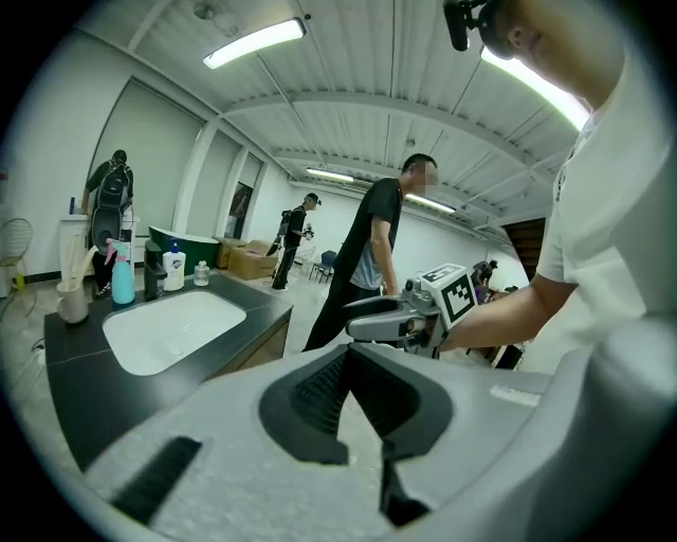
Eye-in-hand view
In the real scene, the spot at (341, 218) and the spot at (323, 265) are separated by 1.6 m, point to point.
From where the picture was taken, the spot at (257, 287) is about 2.5 m away.
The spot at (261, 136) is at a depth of 2.7 m.
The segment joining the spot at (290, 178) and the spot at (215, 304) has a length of 5.2 m.
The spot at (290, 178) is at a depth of 4.6 m.
